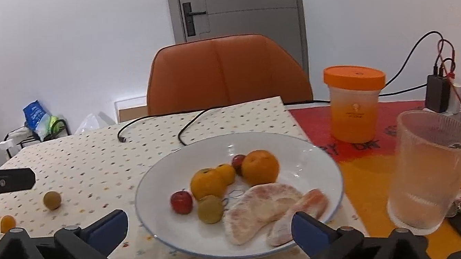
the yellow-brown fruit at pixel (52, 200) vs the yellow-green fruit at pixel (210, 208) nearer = yellow-green fruit
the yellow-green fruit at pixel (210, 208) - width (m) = 0.025
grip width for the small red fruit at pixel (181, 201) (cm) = 2.4
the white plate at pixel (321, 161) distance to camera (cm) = 25.7
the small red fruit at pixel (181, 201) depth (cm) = 25.6
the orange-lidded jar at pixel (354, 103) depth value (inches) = 12.8
